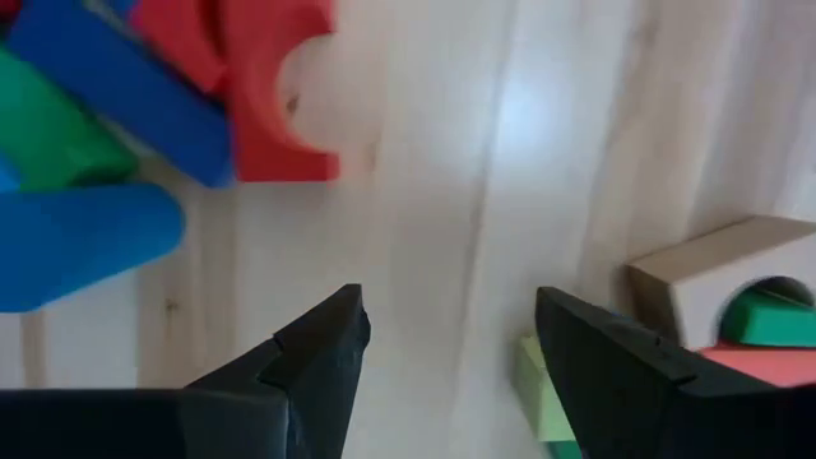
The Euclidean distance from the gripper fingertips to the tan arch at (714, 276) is 102 mm.
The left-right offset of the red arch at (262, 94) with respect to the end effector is 59 mm left.
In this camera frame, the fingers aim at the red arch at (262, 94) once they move up.
